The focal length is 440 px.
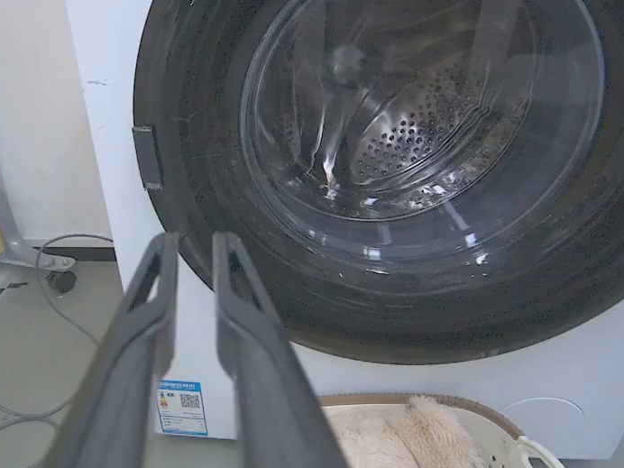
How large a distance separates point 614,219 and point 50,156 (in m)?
1.04

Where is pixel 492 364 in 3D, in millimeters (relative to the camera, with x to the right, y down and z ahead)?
(200, 149, 563)

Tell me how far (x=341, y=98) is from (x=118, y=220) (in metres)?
0.27

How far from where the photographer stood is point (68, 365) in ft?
2.54

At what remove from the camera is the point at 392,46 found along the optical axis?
0.43 m

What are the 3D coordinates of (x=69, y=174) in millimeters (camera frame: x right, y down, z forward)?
(-591, -146, 988)

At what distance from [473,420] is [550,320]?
6.61 inches

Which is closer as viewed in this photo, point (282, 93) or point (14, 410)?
point (282, 93)

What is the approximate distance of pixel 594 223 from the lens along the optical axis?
0.45 metres

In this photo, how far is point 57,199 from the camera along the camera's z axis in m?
1.02

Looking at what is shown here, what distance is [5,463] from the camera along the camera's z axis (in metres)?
0.59

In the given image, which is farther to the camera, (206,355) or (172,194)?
(206,355)

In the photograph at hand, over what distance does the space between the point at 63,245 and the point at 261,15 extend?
956mm

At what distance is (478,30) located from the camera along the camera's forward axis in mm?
421

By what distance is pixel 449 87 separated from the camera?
0.46 meters

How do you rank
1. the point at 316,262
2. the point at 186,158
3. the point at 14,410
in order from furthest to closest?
the point at 14,410, the point at 316,262, the point at 186,158

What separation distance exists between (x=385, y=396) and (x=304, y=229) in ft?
0.75

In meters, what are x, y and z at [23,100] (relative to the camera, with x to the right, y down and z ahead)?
(-0.656, -0.310, 0.890)

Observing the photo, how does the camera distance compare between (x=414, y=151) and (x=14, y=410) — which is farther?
(x=14, y=410)

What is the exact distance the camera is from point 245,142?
44.1 cm

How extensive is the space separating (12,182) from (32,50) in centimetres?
34.2

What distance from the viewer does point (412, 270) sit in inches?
19.32

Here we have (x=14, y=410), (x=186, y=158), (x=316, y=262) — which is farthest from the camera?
(x=14, y=410)
